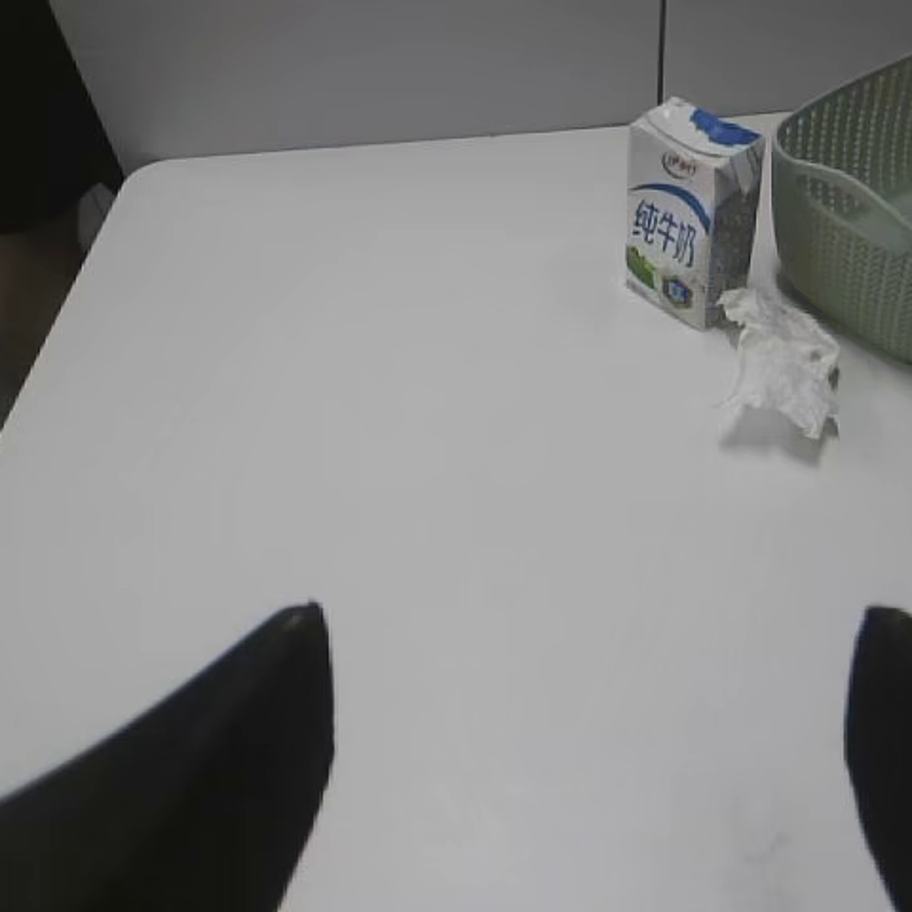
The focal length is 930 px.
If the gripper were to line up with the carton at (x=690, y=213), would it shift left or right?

right

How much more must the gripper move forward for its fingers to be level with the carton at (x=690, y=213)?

401 mm

